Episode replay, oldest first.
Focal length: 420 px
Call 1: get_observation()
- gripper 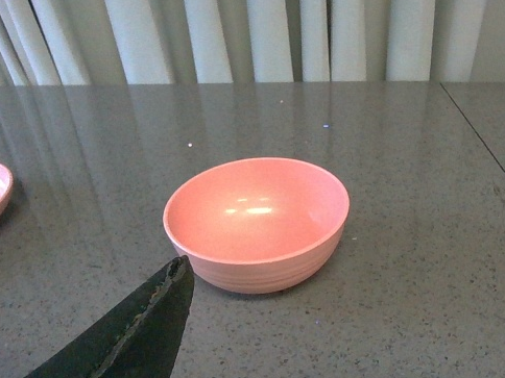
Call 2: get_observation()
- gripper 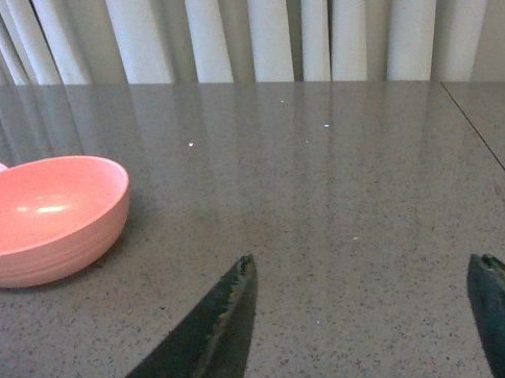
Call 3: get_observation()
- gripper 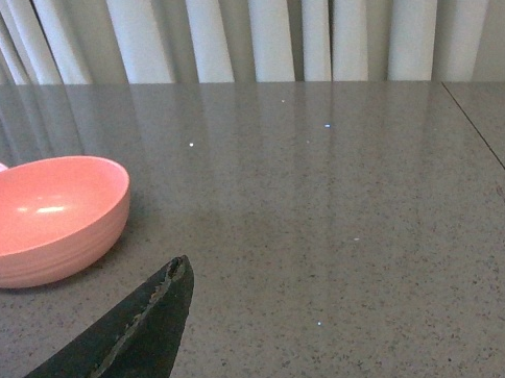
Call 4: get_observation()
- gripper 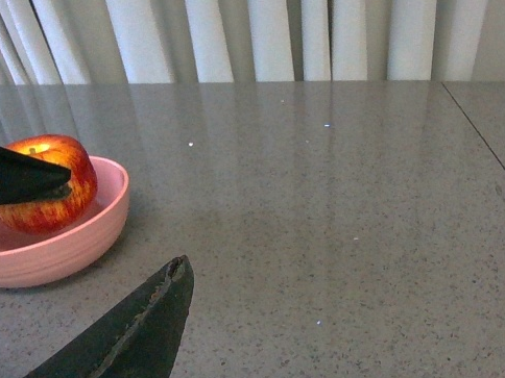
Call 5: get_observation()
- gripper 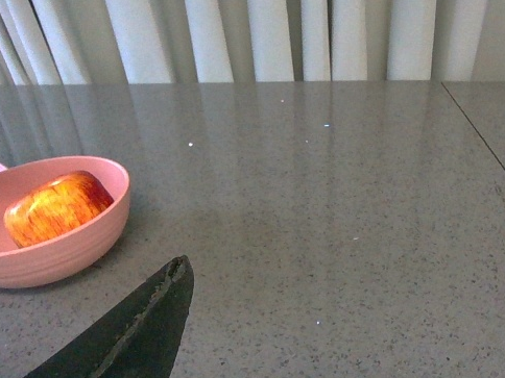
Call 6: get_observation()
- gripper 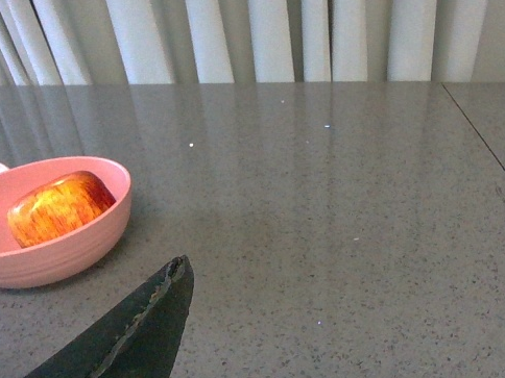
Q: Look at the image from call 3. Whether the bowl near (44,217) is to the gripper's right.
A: No
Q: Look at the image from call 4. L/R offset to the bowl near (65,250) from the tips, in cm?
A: 16.8 to the left
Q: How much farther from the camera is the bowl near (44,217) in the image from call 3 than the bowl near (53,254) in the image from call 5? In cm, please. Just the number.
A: 9.0
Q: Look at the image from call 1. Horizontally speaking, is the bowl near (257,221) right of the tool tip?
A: No
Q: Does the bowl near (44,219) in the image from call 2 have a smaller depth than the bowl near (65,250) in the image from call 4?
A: No
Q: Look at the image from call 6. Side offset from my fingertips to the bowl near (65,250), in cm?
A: 16.9 to the left
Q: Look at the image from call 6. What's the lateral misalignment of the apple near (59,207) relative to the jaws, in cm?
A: 19.0 to the left
